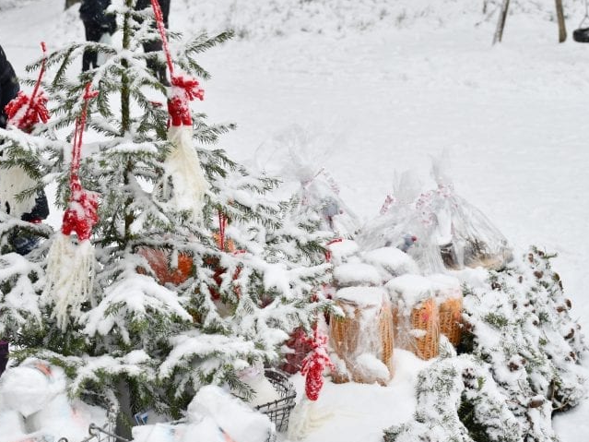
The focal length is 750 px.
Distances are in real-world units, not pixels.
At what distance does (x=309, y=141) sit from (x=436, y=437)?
160 cm

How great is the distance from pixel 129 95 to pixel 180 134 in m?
0.28

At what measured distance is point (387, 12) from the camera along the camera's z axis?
1591cm

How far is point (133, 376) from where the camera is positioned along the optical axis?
194 cm

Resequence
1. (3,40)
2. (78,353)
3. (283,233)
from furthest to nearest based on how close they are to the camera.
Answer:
(3,40)
(283,233)
(78,353)

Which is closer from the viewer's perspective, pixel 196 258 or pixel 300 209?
pixel 196 258

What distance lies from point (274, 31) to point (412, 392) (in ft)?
41.3

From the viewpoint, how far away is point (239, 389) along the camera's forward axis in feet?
6.98

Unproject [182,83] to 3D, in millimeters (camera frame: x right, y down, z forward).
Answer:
(-283, -345, 1881)

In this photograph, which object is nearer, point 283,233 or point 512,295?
point 283,233

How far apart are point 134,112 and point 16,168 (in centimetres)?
426

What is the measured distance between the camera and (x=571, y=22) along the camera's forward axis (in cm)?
1484

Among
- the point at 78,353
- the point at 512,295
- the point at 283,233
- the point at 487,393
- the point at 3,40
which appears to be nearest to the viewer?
the point at 78,353

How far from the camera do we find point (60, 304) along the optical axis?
185cm

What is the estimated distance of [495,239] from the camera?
13.2ft

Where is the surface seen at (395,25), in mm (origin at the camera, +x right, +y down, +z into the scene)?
(2020, -3896, 14975)

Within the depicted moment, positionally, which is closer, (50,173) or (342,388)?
(50,173)

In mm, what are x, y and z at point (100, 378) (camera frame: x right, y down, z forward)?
(-480, 390, 1861)

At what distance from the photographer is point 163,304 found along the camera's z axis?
192cm

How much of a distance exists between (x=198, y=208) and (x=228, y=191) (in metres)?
0.39

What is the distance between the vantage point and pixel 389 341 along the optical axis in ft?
9.65

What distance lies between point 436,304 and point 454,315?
0.22m

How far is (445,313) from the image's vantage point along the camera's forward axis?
10.8 feet
